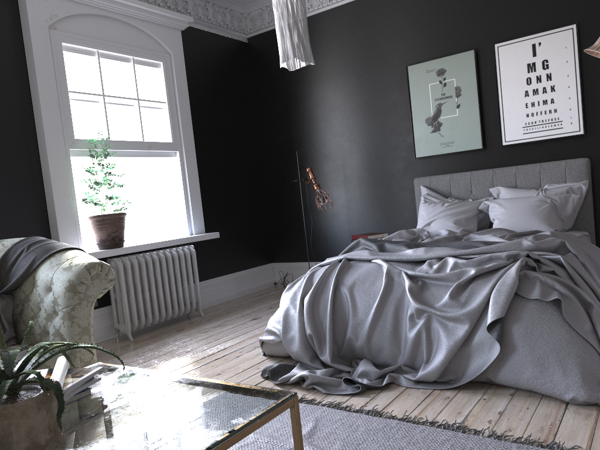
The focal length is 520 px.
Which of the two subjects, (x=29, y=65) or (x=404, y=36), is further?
(x=404, y=36)

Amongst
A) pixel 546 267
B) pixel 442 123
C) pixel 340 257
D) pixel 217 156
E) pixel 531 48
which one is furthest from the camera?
pixel 217 156

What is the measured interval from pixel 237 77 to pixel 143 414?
6102 millimetres

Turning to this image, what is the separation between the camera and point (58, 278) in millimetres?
3294

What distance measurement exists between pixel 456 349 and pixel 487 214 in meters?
2.80

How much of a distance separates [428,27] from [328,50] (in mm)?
1322

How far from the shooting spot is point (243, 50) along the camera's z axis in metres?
7.23

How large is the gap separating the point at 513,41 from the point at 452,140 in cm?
115

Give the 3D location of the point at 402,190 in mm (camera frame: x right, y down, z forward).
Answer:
(1230, -545, 6252)

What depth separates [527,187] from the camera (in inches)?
208

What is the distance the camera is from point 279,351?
153 inches

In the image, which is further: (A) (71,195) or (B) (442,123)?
(B) (442,123)

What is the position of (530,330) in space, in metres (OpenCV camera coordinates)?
(1.27, 0.52, 2.86)

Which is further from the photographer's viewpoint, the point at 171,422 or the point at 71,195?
the point at 71,195

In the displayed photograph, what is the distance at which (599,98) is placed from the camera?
4990mm

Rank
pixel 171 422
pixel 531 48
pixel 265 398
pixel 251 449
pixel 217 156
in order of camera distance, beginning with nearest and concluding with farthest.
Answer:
pixel 171 422 → pixel 265 398 → pixel 251 449 → pixel 531 48 → pixel 217 156

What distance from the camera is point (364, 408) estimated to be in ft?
9.46

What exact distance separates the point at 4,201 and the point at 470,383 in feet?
13.2

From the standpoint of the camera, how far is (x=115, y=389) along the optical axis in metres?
1.92

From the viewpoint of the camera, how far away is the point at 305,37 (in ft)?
8.38

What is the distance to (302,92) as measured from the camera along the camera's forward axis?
22.6 ft

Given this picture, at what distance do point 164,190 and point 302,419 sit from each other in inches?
166

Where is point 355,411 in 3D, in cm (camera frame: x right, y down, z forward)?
(30, 96, 285)
